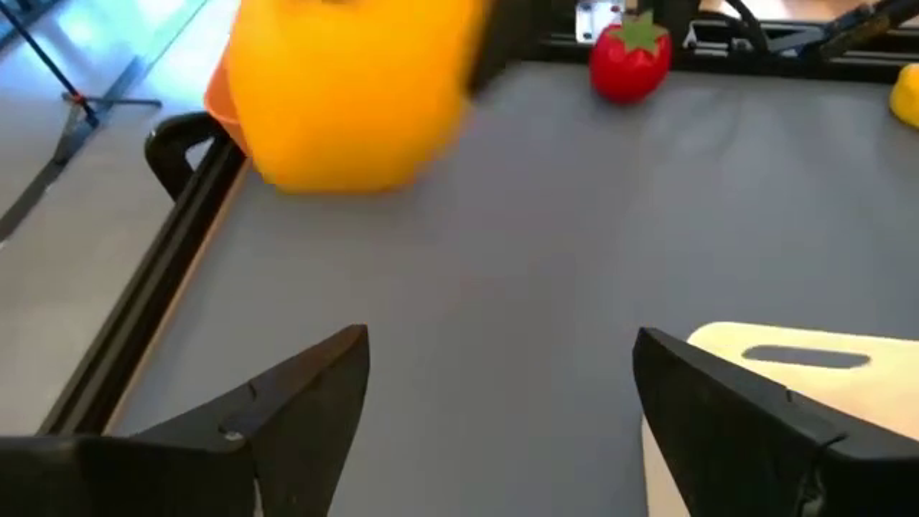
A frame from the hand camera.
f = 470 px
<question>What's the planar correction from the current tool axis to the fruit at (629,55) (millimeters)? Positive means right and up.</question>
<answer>(126, 87)</answer>
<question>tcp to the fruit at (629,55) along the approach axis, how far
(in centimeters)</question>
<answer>32.3</answer>
